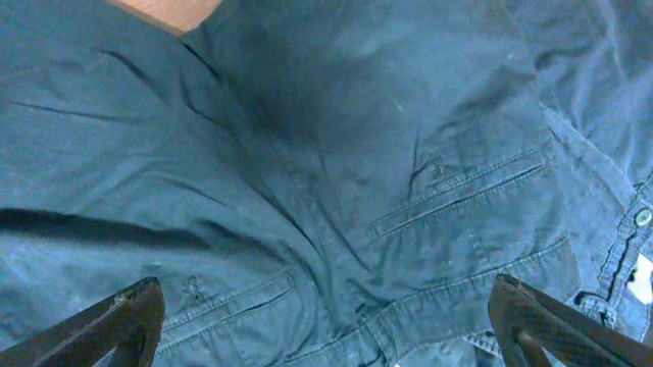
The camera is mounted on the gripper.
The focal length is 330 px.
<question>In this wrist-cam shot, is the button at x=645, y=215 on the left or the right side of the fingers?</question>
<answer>Right</answer>
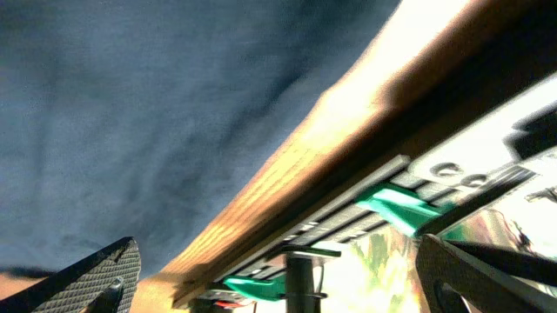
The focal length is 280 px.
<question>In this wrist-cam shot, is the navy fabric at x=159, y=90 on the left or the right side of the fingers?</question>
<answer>Left</answer>
